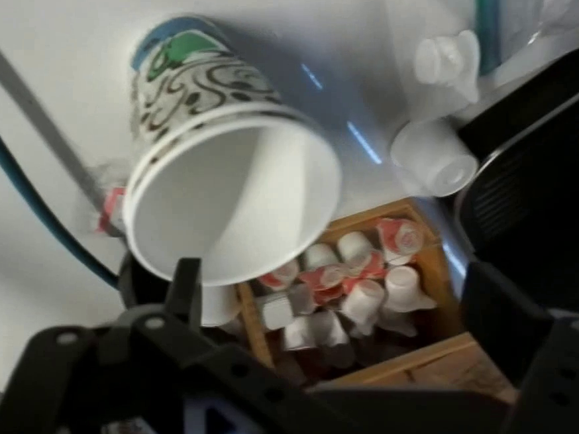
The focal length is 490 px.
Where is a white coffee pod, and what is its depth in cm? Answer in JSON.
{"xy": [408, 299], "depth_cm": 42.0}
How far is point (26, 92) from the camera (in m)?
0.259
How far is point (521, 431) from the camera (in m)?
0.075
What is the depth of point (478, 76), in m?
0.314
